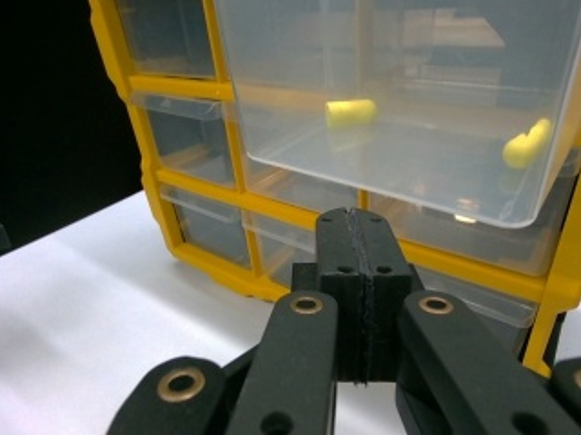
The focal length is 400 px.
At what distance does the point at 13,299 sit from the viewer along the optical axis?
45.3cm

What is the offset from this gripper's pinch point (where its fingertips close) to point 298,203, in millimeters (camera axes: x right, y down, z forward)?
(-9, -17, 201)

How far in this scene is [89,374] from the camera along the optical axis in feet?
1.149

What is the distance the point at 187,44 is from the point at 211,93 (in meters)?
0.043

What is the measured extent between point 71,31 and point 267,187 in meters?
1.270

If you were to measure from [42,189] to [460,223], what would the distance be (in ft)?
4.687

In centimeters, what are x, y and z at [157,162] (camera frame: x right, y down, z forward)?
(-13.6, -5.7, 41.3)

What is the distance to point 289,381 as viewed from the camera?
56 millimetres

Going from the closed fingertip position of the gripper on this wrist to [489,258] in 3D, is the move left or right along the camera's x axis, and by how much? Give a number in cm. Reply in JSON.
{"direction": "right", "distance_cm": 10.2}

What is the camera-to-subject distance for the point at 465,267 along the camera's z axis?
233 mm

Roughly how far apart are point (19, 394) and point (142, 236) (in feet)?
0.777

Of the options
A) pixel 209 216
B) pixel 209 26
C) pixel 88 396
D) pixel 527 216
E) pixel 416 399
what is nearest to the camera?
pixel 416 399

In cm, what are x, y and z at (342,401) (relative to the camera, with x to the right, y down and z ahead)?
(3.9, 13.9, 29.5)

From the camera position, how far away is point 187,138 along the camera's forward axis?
365mm

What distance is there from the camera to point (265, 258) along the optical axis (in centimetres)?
37.8

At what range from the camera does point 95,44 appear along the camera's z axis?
4.339ft

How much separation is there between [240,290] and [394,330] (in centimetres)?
33.4

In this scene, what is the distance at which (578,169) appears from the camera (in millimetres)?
172

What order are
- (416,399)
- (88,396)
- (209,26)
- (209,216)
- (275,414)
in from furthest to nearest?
(209,216), (88,396), (209,26), (416,399), (275,414)

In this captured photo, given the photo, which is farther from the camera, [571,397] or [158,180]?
[158,180]

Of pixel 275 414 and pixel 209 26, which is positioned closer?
pixel 275 414

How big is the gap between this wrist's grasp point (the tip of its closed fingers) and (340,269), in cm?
2.7

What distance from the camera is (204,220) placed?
417mm

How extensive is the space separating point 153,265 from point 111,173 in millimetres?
1151

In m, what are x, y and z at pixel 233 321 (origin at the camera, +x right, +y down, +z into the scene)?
(-0.054, 0.101, 0.385)

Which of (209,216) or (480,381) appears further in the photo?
(209,216)

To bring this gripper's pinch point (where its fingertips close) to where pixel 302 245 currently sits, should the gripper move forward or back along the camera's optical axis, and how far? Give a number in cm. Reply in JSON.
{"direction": "forward", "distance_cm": 20.5}
